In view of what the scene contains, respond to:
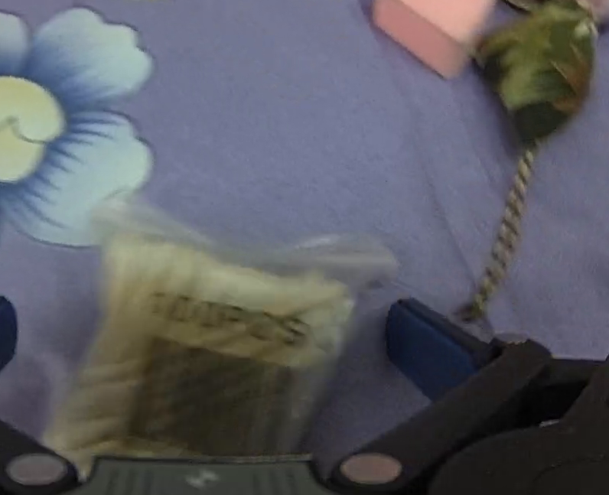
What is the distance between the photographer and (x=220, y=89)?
0.642 feet

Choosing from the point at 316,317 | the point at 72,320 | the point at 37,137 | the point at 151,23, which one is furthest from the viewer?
the point at 151,23

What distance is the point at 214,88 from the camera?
0.644 ft

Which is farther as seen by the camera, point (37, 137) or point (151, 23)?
point (151, 23)

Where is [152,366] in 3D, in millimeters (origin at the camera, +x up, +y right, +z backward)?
(-29, -35, -131)

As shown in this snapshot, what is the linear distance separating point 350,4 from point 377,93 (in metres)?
0.047

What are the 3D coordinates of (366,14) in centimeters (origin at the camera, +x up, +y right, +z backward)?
(9.1, 2.7, -21.2)

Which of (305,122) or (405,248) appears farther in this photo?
(305,122)

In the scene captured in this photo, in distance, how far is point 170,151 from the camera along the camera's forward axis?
0.185 meters

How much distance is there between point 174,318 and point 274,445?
0.130ft

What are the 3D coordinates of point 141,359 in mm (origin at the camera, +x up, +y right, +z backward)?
(-28, -38, -132)

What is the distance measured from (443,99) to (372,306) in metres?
0.081

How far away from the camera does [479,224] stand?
0.172 metres

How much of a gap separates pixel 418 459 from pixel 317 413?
7.5cm

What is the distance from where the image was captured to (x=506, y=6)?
21.5 centimetres

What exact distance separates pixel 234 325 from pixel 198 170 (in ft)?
0.223

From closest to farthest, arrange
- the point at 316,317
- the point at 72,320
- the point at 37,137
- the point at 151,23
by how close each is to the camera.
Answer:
the point at 316,317
the point at 72,320
the point at 37,137
the point at 151,23

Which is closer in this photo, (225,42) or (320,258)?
(320,258)

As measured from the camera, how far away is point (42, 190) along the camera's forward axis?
176mm

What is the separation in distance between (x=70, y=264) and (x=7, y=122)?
0.070 m

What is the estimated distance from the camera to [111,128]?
0.188m

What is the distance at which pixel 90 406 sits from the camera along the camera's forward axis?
0.131 meters

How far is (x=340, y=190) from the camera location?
17.8 cm
